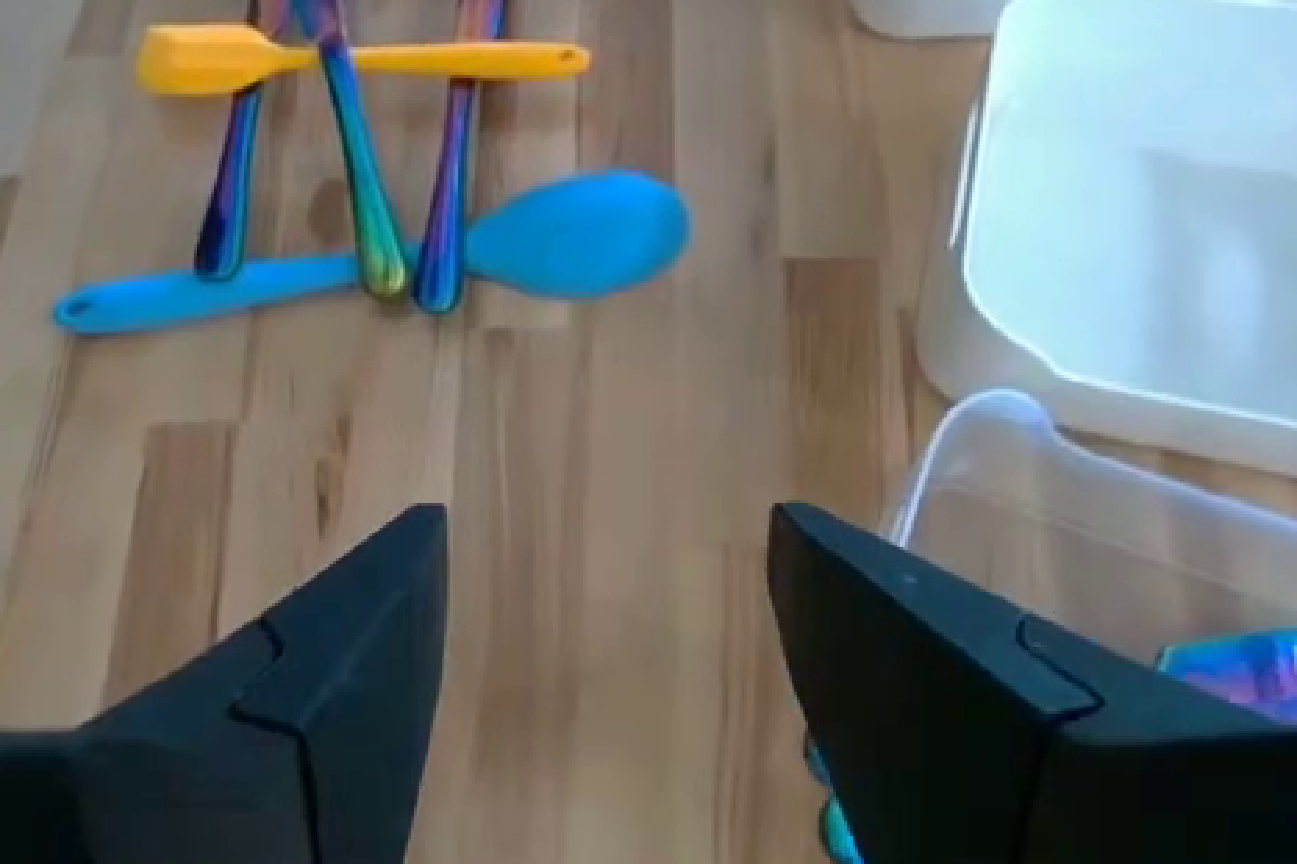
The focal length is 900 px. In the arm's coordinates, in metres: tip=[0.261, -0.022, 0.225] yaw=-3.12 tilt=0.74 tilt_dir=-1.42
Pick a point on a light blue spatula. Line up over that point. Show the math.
Light blue spatula: pixel (584, 237)
Going straight down, the gripper lands at: (643, 665)
Offset right in the image ≈ -0.017 m
Offset up in the image ≈ 0.170 m
Image right, in the arm's axes = (cos(yaw), sin(yaw)) = (cos(-3.12), sin(-3.12)) = (-1.000, -0.022)
Image up, in the arm's axes = (-sin(yaw), cos(yaw)) = (0.022, -1.000)
Move = offset right · image right + offset up · image up = -0.017 · (-1.000, -0.022) + 0.170 · (0.022, -1.000) = (0.021, -0.170) m
New position = tip + move = (0.261, -0.022) + (0.021, -0.170) = (0.282, -0.192) m
Length of the move = √(0.021² + (-0.170)²) = 0.171 m
Lined up to begin with (within 0.02 m)? 0.171 ≥ 0.02, so no
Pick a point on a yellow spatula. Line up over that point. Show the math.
Yellow spatula: pixel (201, 59)
Going straight down, the gripper lands at: (643, 665)
Offset right in the image ≈ -0.186 m
Offset up in the image ≈ 0.259 m
Image right, in the arm's axes = (cos(yaw), sin(yaw)) = (cos(-3.12), sin(-3.12)) = (-1.000, -0.022)
Image up, in the arm's axes = (-sin(yaw), cos(yaw)) = (0.022, -1.000)
Move = offset right · image right + offset up · image up = -0.186 · (-1.000, -0.022) + 0.259 · (0.022, -1.000) = (0.192, -0.255) m
New position = tip + move = (0.261, -0.022) + (0.192, -0.255) = (0.453, -0.277) m
Length of the move = √(0.192² + (-0.255)²) = 0.319 m
Lined up to begin with (within 0.02 m)? 0.319 ≥ 0.02, so no
